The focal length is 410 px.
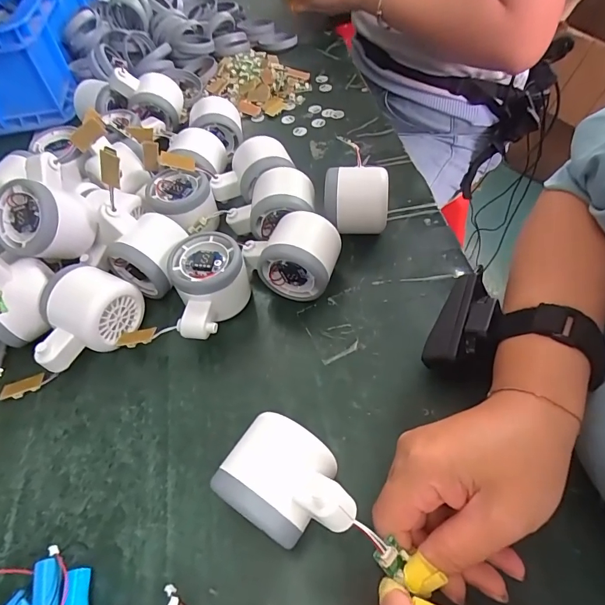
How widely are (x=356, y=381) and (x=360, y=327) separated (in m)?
0.05

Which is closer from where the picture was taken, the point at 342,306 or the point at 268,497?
the point at 268,497

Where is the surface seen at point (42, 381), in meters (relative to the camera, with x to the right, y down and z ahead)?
(-0.205, 0.062, 0.324)

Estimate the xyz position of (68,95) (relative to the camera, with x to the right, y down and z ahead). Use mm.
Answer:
(-314, -278, 551)

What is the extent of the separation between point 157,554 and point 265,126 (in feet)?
1.52

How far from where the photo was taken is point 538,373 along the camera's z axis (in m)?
0.23

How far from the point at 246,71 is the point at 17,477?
53.5cm

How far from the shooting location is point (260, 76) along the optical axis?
0.55 meters

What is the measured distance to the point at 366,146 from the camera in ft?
1.53

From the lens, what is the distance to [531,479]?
0.20 meters

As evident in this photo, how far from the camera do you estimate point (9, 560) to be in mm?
254

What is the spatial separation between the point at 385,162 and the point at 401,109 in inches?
12.60

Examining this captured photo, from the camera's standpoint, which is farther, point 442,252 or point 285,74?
point 285,74

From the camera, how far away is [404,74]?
26.13 inches

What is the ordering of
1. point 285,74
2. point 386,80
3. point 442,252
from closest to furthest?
point 442,252 < point 285,74 < point 386,80

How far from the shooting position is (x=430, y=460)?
0.21 m

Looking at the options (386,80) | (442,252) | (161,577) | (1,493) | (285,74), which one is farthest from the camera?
(386,80)

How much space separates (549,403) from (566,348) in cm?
3.7

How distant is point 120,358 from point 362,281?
0.21 m

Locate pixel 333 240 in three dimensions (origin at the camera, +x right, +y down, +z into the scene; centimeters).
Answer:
(2.6, -5.2, 34.4)

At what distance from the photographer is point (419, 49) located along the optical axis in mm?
608

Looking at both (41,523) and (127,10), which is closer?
(41,523)

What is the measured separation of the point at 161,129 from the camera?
483 millimetres
